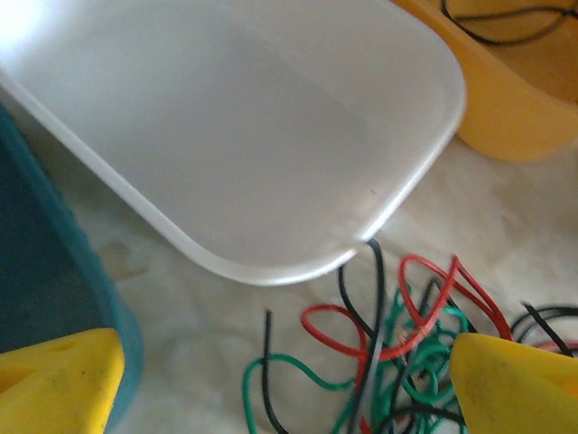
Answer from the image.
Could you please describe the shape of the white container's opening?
Rectangular with rounded corners.
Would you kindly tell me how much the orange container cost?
Sorry, I can't tell its price.
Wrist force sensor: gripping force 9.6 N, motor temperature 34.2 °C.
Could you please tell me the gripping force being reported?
The reported gripping force is 9.6 N.
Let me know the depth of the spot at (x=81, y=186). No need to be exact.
8 inches.
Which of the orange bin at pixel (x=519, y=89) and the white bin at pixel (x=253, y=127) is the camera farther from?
The white bin.
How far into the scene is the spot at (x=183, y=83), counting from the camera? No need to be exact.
9 inches.
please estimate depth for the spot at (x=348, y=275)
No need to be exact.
8 inches.
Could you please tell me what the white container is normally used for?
A container like that is normally used for holding or sorting items.
